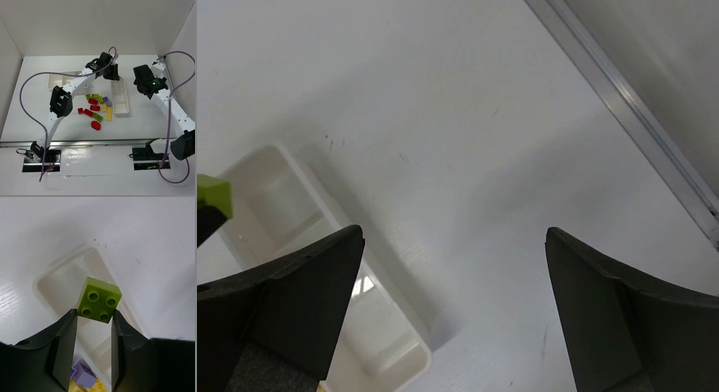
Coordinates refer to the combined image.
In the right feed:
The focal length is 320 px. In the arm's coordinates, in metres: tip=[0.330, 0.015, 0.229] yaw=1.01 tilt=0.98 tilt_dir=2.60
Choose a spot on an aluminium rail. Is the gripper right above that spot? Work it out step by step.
Aluminium rail: pixel (629, 105)
Going straight down, the gripper lands at: (466, 231)
Error right in the image ≈ 0.206 m
Error up in the image ≈ 0.160 m
Image right, in the arm's axes = (cos(yaw), sin(yaw)) = (cos(1.01), sin(1.01)) = (0.532, 0.847)
Image up, in the arm's axes = (-sin(yaw), cos(yaw)) = (-0.847, 0.532)
Move = error right × image right + error up × image up = 0.206 × (0.532, 0.847) + 0.160 × (-0.847, 0.532) = (-0.026, 0.260) m
Goal = tip + move = (0.330, 0.015) + (-0.026, 0.260) = (0.304, 0.275) m
Length of the move = √((-0.026)² + 0.260²) = 0.261 m
Lined up (within 0.02 m)? 0.261 ≥ 0.02, so no
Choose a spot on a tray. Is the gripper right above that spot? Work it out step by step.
Tray: pixel (380, 326)
Going straight down, the gripper lands at: (466, 231)
Error right in the image ≈ -0.093 m
Error up in the image ≈ -0.106 m
Image right, in the arm's axes = (cos(yaw), sin(yaw)) = (cos(1.01), sin(1.01)) = (0.532, 0.847)
Image up, in the arm's axes = (-sin(yaw), cos(yaw)) = (-0.847, 0.532)
Move = error right × image right + error up × image up = -0.093 × (0.532, 0.847) + (-0.106) × (-0.847, 0.532) = (0.040, -0.135) m
Goal = tip + move = (0.330, 0.015) + (0.040, -0.135) = (0.370, -0.120) m
Length of the move = √(0.040² + (-0.135)²) = 0.141 m
Lined up (within 0.02 m)? 0.141 ≥ 0.02, so no
